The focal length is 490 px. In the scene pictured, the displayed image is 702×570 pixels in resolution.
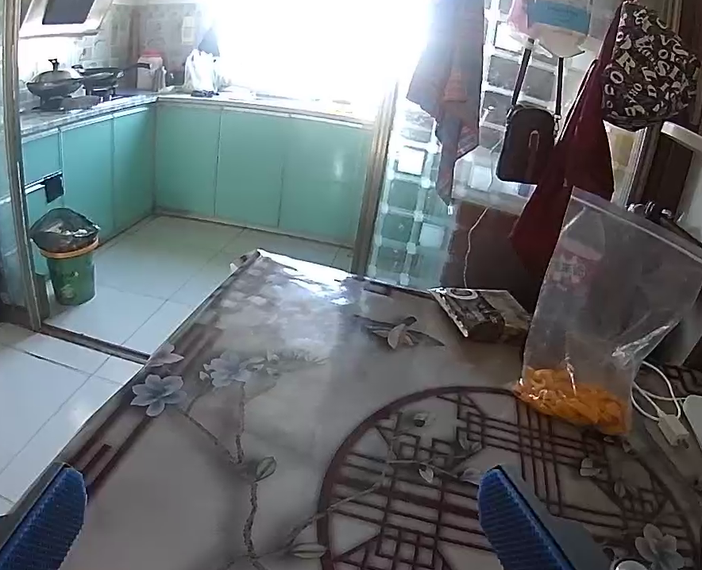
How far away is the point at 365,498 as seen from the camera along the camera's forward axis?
411 mm

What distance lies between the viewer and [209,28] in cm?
288.5

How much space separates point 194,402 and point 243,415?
5.5cm

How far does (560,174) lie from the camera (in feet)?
3.392

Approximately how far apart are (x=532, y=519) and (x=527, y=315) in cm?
67.8

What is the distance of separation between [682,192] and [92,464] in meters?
1.280

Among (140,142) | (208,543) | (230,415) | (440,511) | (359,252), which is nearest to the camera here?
(208,543)

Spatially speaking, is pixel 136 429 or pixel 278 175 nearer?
pixel 136 429

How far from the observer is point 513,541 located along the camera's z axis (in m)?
0.091

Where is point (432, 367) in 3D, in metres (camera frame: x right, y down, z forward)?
(0.106, 0.104, 0.617)

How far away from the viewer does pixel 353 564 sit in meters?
0.346

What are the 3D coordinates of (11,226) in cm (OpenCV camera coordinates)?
(-126.7, -25.5, 151.6)

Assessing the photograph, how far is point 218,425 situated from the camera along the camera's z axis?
1.508 feet

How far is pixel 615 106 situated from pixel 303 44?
2.403 metres

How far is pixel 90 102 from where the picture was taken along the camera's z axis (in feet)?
7.048

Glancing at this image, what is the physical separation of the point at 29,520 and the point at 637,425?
70.2 cm

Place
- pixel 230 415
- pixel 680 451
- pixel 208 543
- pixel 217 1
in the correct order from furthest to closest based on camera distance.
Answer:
pixel 217 1, pixel 680 451, pixel 230 415, pixel 208 543

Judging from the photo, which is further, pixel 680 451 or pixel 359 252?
pixel 359 252

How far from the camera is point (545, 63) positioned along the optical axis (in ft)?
3.351

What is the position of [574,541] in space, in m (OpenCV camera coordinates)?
(0.045, 0.048, 0.078)

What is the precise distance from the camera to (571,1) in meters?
0.858

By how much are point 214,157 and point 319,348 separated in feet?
7.898

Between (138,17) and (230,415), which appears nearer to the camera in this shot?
(230,415)
